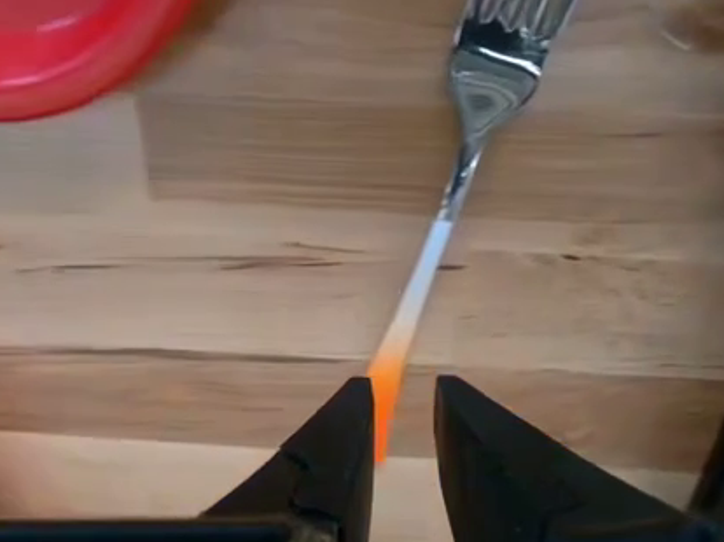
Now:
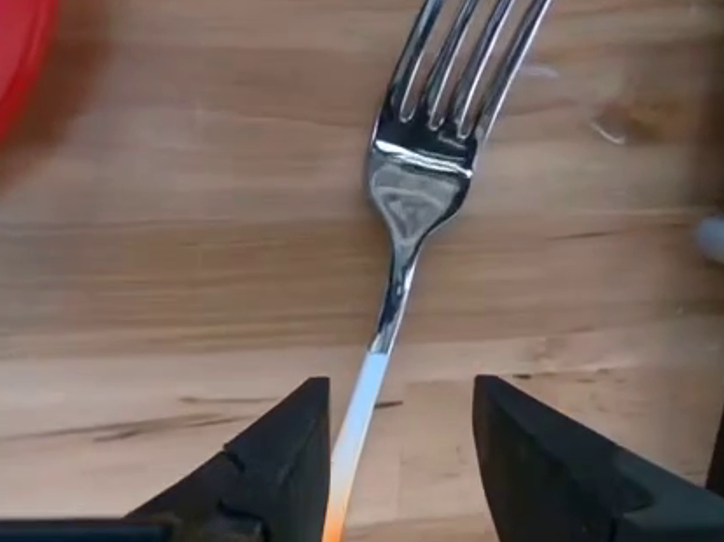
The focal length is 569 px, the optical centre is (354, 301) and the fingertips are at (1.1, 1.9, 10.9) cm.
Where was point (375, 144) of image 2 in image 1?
[458, 43]
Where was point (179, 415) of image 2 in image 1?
[291, 255]
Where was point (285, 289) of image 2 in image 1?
[376, 162]
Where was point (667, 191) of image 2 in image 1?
out of view
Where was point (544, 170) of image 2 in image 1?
[611, 73]
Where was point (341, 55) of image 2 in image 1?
out of view
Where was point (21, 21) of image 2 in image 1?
out of view
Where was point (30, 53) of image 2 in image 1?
out of view
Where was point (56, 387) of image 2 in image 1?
[203, 223]
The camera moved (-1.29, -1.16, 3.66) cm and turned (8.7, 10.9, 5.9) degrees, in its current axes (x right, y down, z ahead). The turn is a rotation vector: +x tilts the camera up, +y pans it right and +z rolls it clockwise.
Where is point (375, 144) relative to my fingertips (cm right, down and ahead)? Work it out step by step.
In image 1: (458, 43)
Lens distortion: small
Without the rotation = (458, 43) rotated by (-8.7, -10.9, -5.9) degrees = (325, 140)
Shift in x = 325 − 375 = -50 px
Pixels from centre = 325 − 354 = -29 px
Depth = (focal length × move right − pixels from centre × move ahead) / shift = (569 × (-1.29) − (-29) × 3.66) / (-50) = (-734.01 − (-106.14)) / (-50) = -627.87 / (-50) = 12.6 cm
Right of the camera = (x − centre x) × depth / focal length = (375 − 354) × 12.6 / 569 = 0.5 cm
Down from the camera = (y − centre y) × depth / focal length = (144 − 301) × 12.6 / 569 = -3.5 cm
Offset = (right, down, depth) − fingertips = (0.5, -3.5, 12.6) − (1.1, 1.9, 10.9) = (-0.6, -5.4, 1.7) cm
Between the fingers? no
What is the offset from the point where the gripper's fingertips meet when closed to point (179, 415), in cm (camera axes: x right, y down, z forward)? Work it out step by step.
In image 1: (291, 255)
Lens distortion: small
Without the rotation = (291, 255) rotated by (-8.7, -10.9, -5.9) degrees = (178, 354)
Shift in y = 354 − 415 = -61 px
Pixels from centre = 354 − 301 = 53 px
Depth = (focal length × move down − pixels from centre × move ahead) / shift = (569 × (-1.16) − 53 × 3.66) / (-61) = (-660.04 − 193.98) / (-61) = -854.02 / (-61) = 14.0 cm
Right of the camera = (x − centre x) × depth / focal length = (179 − 354) × 14.0 / 569 = -4.3 cm
Down from the camera = (y − centre y) × depth / focal length = (415 − 301) × 14.0 / 569 = 2.8 cm
Offset = (right, down, depth) − fingertips = (-4.3, 2.8, 14.0) − (1.1, 1.9, 10.9) = (-5.4, 0.9, 3.1) cm
Between the fingers? no
